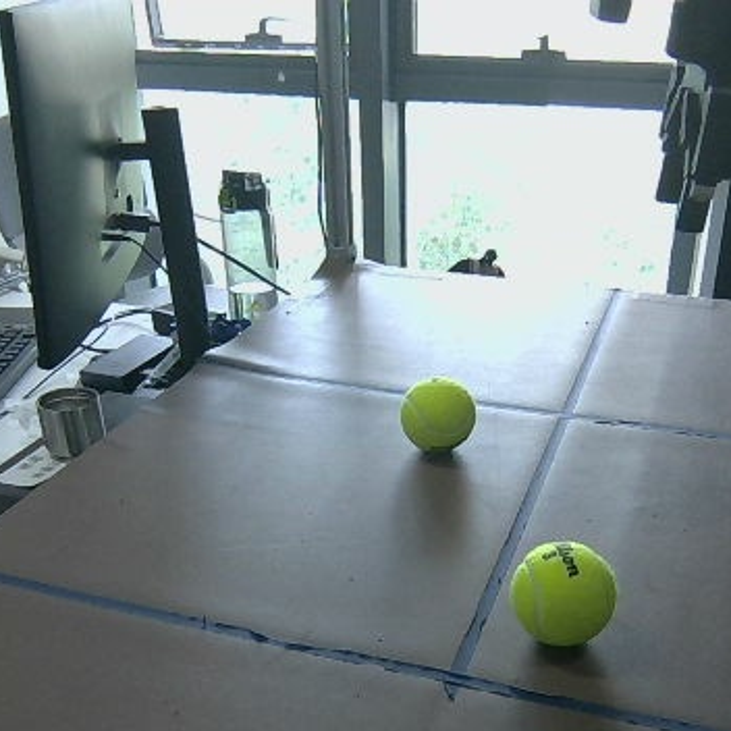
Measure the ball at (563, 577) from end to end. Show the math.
True span ~ 6.6 cm
Edge pixels: (563, 540), (563, 644)
Apparent span = 644 - 540 = 104 px
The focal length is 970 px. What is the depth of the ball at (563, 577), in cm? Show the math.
Depth = focal length * true span / apparent span = 970 * 6.6 / 104 = 61.6 cm
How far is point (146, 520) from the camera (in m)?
0.77
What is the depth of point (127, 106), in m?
1.13
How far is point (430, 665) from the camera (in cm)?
61.9
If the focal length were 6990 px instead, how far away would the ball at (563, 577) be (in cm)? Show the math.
Depth = focal length * true span / apparent span = 6990 * 6.6 / 104 = 443.6 cm
